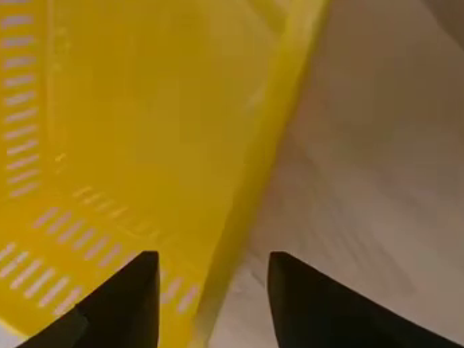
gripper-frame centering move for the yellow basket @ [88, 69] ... left 44 millimetres / up 44 millimetres
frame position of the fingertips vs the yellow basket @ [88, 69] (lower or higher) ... lower
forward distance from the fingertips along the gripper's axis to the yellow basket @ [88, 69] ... 65 millimetres
